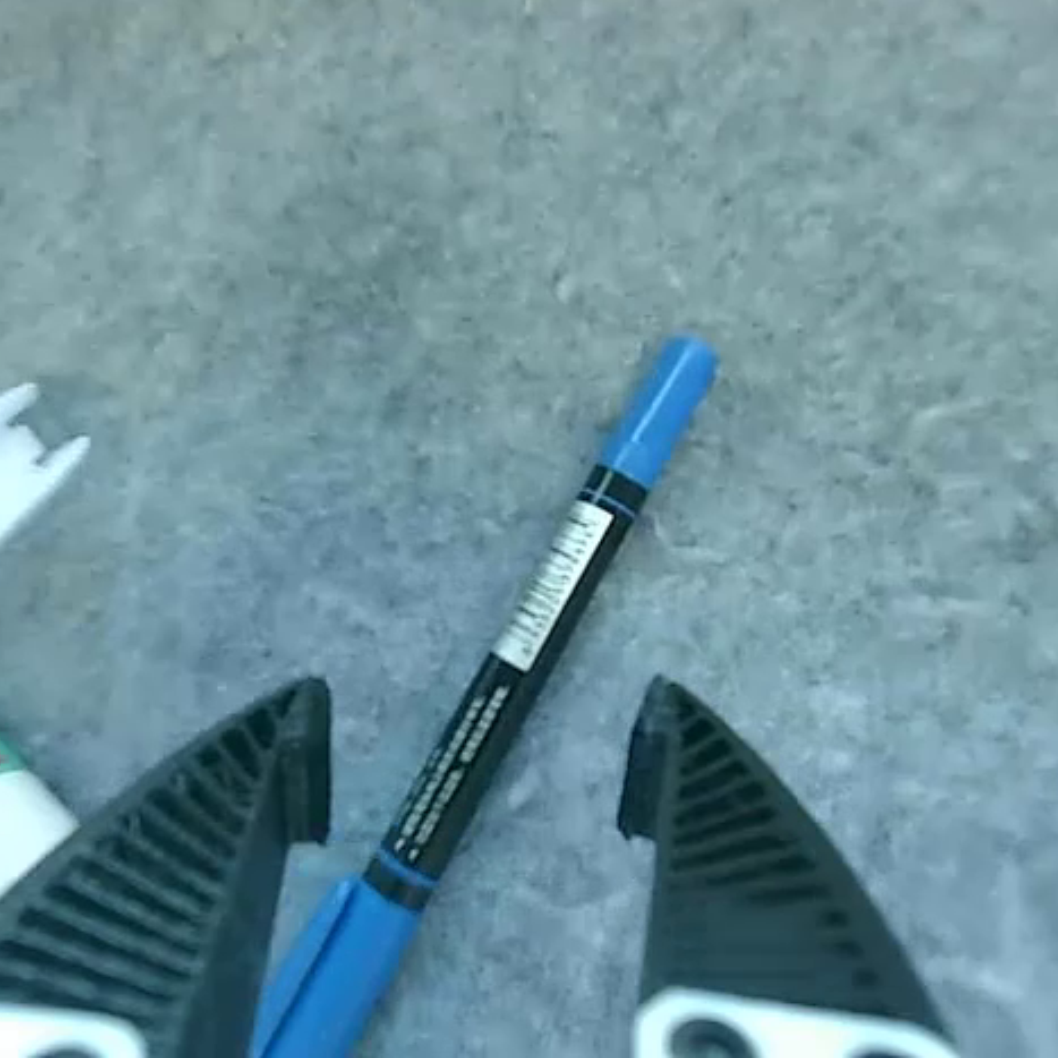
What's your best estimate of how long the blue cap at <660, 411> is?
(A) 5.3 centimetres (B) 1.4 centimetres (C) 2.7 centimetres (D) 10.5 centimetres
(C)
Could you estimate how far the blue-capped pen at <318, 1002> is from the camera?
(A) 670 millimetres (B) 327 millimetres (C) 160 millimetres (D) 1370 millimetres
(C)
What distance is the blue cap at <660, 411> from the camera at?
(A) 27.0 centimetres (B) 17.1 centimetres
(B)
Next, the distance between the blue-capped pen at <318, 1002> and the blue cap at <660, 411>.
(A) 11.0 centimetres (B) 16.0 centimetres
(A)
